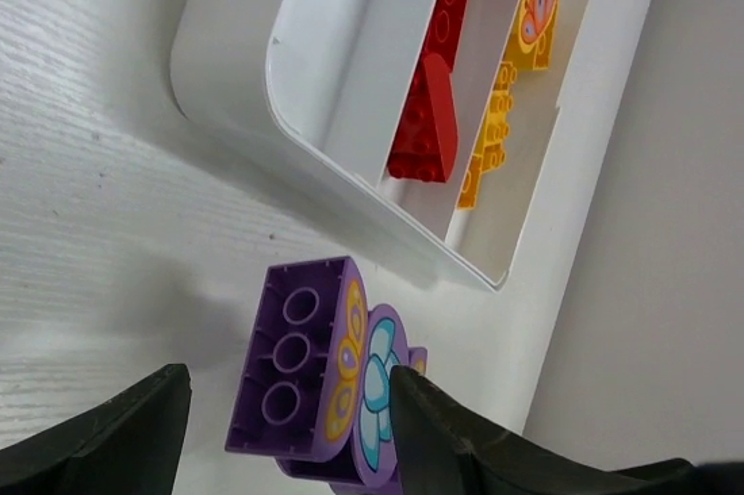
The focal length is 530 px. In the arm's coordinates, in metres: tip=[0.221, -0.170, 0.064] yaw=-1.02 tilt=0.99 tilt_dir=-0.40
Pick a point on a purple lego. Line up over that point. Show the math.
Purple lego: pixel (311, 403)
Spot straight below the gripper: (289, 372)
Offset right in the picture ≈ 0.001 m
Offset up in the picture ≈ -0.008 m
Picture right, in the arm's axes = (cos(yaw), sin(yaw)) = (cos(-1.02), sin(-1.02)) = (0.523, -0.852)
Picture up, in the arm's axes = (-sin(yaw), cos(yaw)) = (0.852, 0.523)
Move = offset right · picture right + offset up · picture up = 0.001 · (0.523, -0.852) + (-0.008) · (0.852, 0.523) = (-0.006, -0.005) m
Target = tip + move = (0.221, -0.170) + (-0.006, -0.005) = (0.215, -0.175) m
Length of the move = √((-0.006)² + (-0.005)²) = 0.008 m
Lined up before moving (within 0.02 m)? 0.008 < 0.02, so yes
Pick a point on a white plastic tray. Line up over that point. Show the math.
White plastic tray: pixel (296, 72)
Spot straight below the gripper: (289, 372)
Offset right in the picture ≈ 0.070 m
Offset up in the picture ≈ 0.082 m
Picture right, in the arm's axes = (cos(yaw), sin(yaw)) = (cos(-1.02), sin(-1.02)) = (0.523, -0.852)
Picture up, in the arm's axes = (-sin(yaw), cos(yaw)) = (0.852, 0.523)
Move = offset right · picture right + offset up · picture up = 0.070 · (0.523, -0.852) + 0.082 · (0.852, 0.523) = (0.106, -0.017) m
Target = tip + move = (0.221, -0.170) + (0.106, -0.017) = (0.327, -0.187) m
Length of the move = √(0.106² + (-0.017)²) = 0.107 m
Lined up before moving (within 0.02 m)? 0.107 ≥ 0.02, so no
